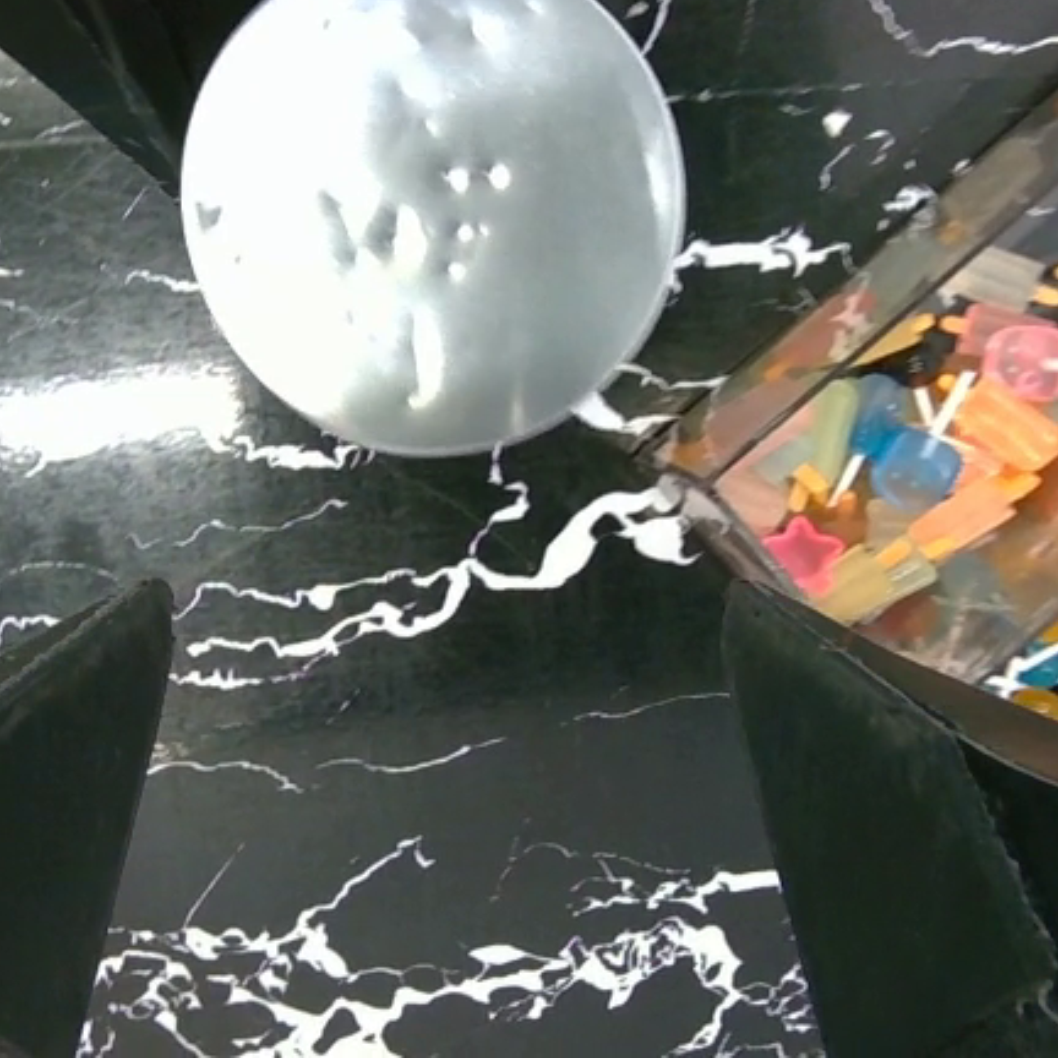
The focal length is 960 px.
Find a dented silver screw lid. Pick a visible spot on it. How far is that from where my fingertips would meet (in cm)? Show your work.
Where the fingertips would meet: at (444, 606), depth: about 14.9 cm
Dented silver screw lid: at (432, 182), depth: about 15.4 cm
Forward = object depth - fingertip depth = 15.4 - 14.9 = 0.5 cm
Right of the fingertips: about -0.2 cm
Down from the fingertips: about -6.7 cm
Total distance = sqrt(forward^2 + right^2 + down^2) = sqrt(0.5^2 + (-0.2)^2 + (-6.7)^2) = 6.7 cm
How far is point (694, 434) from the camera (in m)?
0.258
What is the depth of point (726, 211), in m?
0.264
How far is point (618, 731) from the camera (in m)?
0.286
